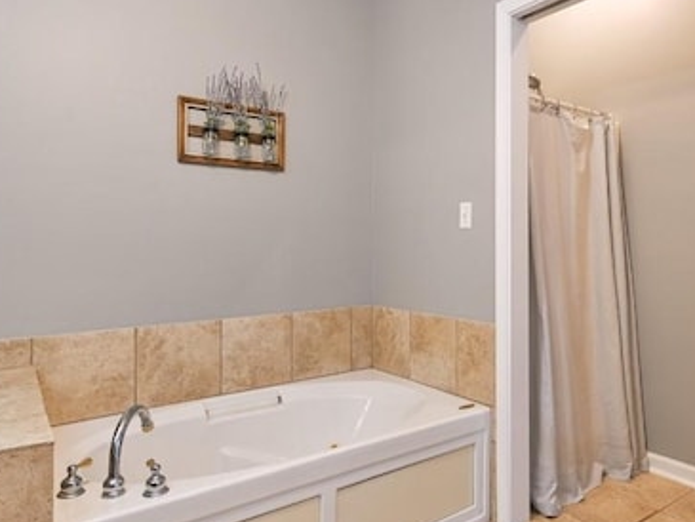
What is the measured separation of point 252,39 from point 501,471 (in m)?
2.14

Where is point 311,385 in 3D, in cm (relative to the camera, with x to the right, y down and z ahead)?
(-15, 58, 246)

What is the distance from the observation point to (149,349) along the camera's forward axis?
224 centimetres

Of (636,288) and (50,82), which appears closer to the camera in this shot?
(50,82)

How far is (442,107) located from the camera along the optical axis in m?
2.27

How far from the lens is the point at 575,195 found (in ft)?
7.54

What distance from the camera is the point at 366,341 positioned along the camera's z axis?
274 centimetres

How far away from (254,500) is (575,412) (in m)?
1.47

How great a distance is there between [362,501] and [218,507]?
498 millimetres

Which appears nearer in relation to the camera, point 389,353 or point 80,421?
point 80,421

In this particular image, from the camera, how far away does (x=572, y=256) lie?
2261 mm

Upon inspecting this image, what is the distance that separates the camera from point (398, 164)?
101 inches

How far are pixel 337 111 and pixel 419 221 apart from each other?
0.72m

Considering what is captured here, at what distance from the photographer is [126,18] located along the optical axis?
2.17 m

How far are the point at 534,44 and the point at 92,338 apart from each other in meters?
2.54

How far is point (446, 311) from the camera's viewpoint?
2276 millimetres

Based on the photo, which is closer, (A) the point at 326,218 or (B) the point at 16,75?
(B) the point at 16,75

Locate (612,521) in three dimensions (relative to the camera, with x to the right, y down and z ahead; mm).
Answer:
(1094, 1073, 1996)

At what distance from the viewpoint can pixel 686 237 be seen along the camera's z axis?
2.23m

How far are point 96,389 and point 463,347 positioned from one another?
144 centimetres

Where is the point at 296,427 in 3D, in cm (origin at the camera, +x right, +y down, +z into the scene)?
(-20, 73, 234)
